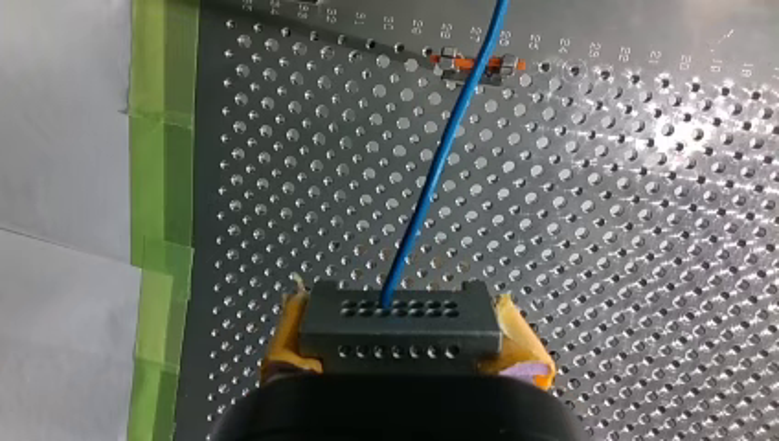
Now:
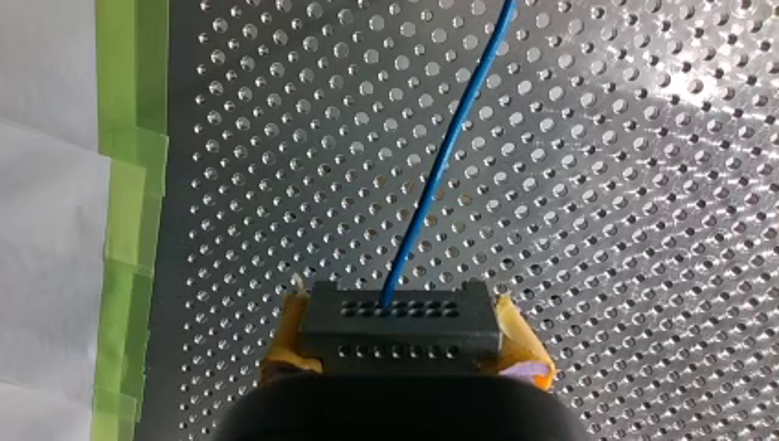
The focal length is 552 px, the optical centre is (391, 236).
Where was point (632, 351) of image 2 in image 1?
[636, 379]
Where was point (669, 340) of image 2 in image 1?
[669, 366]
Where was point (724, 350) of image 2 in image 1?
[723, 372]
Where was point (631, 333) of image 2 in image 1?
[633, 361]
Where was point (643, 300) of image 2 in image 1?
[641, 328]
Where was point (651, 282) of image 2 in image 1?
[646, 312]
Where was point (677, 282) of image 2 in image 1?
[671, 309]
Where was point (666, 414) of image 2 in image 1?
[674, 439]
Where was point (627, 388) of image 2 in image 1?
[634, 415]
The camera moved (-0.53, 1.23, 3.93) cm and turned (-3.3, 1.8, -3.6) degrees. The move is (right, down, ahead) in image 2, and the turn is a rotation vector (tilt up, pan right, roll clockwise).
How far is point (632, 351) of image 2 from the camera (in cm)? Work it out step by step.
In image 1: (636, 379)
Lens distortion: small
With the camera's turn undone = (636, 379) rotated by (3.3, -1.8, 3.6) degrees = (604, 358)
Parallax in x = 604 - 632 = -28 px
Pixels from centre = 604 - 391 = 213 px
Depth = (focal length * move right - pixels from centre * move ahead) / parallax = (552 * (-0.53) - 213 * 3.93) / (-28) = (-292.56 - 837.09) / (-28) = -1129.65 / (-28) = 40.3 cm
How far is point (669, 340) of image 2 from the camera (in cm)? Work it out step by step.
In image 1: (669, 366)
Lens distortion: small
With the camera's turn undone = (669, 366) rotated by (3.3, -1.8, 3.6) degrees = (637, 347)
Parallax in x = 637 - 669 = -32 px
Pixels from centre = 637 - 391 = 246 px
Depth = (focal length * move right - pixels from centre * move ahead) / parallax = (552 * (-0.53) - 246 * 3.93) / (-32) = (-292.56 - 966.78) / (-32) = -1259.34 / (-32) = 39.4 cm
